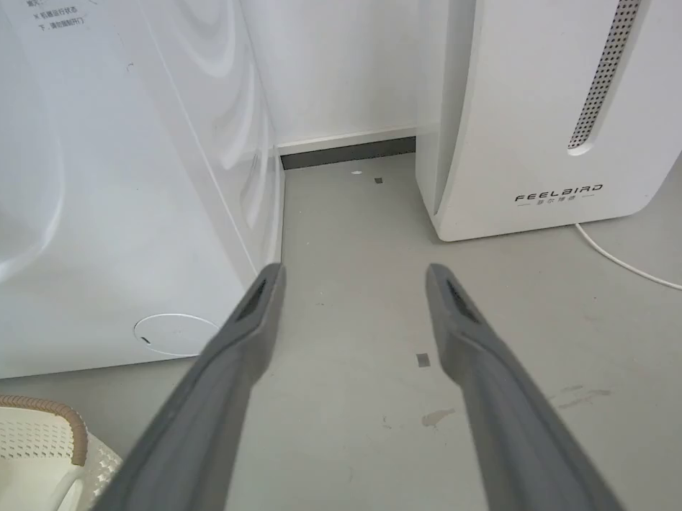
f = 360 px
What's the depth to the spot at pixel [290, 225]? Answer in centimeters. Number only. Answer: 76.6
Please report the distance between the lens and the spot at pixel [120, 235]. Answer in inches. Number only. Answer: 13.6
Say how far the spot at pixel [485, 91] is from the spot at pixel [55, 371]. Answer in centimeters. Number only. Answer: 72.6
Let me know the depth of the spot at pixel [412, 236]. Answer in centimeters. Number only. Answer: 69.3
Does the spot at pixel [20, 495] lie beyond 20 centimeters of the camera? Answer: yes
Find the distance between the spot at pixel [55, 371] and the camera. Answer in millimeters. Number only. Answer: 534
